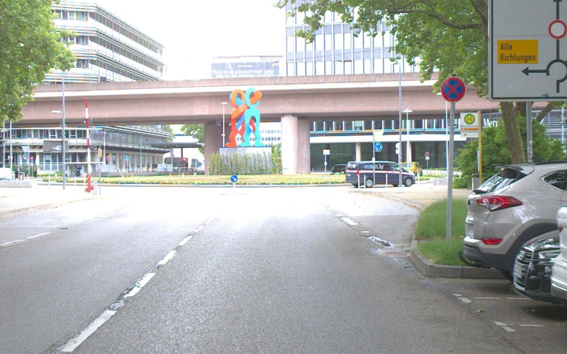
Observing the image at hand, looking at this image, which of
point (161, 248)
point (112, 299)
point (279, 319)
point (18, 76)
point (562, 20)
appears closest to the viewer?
point (279, 319)

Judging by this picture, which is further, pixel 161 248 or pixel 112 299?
pixel 161 248

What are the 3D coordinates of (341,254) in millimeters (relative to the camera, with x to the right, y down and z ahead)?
(1017, 1351, 22269)

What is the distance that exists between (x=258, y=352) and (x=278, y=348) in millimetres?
301

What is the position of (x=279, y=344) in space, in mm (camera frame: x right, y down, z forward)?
(-35, 1440, 10981)

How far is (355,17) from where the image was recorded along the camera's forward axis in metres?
43.8

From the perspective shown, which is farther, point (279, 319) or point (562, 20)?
point (562, 20)

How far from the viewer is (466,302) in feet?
47.8

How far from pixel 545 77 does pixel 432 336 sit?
8.82 meters

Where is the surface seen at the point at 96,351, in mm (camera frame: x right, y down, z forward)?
(-1557, 1453, 10598)

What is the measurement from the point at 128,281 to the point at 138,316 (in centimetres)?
403

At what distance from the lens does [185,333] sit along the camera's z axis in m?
11.8

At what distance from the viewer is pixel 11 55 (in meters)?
63.3

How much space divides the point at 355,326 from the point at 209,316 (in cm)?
169

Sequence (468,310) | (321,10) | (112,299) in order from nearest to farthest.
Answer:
1. (468,310)
2. (112,299)
3. (321,10)

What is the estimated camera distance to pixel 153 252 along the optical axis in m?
22.5

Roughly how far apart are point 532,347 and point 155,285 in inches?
262

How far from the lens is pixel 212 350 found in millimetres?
10578

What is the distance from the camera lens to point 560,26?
63.4 feet

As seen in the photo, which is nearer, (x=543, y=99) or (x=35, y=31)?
(x=543, y=99)

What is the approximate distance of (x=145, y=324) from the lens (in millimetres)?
12420

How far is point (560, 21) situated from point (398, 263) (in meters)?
4.47

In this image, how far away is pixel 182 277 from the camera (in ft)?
57.6
